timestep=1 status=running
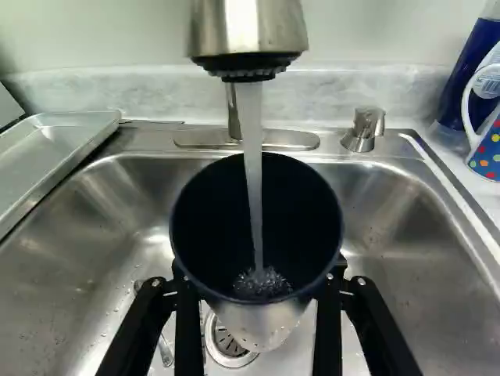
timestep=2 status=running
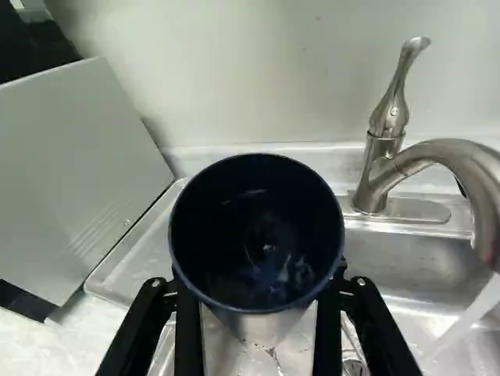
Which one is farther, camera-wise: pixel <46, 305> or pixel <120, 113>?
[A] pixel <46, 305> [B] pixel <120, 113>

[B] pixel <120, 113>

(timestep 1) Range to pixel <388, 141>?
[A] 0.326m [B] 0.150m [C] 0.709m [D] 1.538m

[A] 0.326m

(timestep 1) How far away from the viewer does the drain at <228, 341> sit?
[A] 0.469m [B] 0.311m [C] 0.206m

[B] 0.311m

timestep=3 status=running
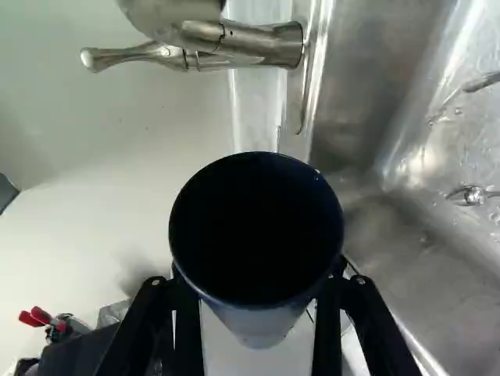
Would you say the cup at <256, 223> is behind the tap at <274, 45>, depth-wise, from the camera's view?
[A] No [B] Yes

[A] No

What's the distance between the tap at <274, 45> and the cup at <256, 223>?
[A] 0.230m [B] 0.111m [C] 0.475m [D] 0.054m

[A] 0.230m

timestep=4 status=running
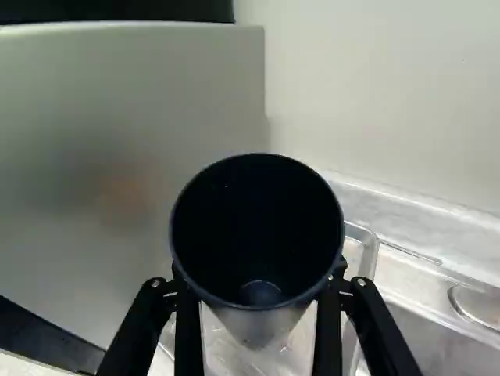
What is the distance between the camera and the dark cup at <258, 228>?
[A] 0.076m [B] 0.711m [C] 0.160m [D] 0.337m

[C] 0.160m

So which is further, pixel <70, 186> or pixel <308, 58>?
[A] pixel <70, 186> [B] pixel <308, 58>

[B] pixel <308, 58>

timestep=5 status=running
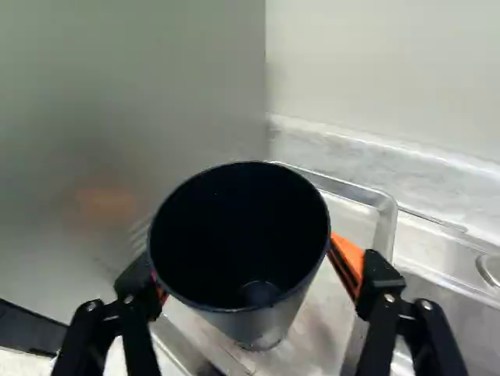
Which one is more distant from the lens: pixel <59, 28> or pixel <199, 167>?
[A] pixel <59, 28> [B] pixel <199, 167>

[B] pixel <199, 167>

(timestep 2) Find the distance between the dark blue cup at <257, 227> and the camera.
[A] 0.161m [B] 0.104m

[A] 0.161m

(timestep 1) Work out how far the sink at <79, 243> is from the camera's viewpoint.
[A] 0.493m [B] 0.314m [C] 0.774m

[B] 0.314m

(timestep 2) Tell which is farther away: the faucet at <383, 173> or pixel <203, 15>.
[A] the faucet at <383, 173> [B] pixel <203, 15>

[B] pixel <203, 15>

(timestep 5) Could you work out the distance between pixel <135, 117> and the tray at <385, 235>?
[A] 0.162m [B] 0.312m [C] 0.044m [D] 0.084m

[B] 0.312m

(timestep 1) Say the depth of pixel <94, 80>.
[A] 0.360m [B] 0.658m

[A] 0.360m

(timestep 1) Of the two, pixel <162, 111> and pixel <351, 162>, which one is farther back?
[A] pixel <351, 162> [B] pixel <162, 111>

[B] pixel <162, 111>

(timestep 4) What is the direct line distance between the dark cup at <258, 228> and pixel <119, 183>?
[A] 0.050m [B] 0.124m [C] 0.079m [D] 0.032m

[B] 0.124m

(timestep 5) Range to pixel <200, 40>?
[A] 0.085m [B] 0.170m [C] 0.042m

[B] 0.170m

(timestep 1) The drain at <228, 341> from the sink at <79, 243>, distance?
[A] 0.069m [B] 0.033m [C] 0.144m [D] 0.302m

[D] 0.302m

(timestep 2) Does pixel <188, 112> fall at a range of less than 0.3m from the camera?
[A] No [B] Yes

[A] No

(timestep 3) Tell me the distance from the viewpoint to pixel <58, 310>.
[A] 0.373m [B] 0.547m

[B] 0.547m

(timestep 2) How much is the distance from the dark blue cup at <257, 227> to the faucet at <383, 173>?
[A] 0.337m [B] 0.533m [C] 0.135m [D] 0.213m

[D] 0.213m

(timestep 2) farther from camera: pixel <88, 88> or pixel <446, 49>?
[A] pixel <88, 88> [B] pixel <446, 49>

[A] pixel <88, 88>

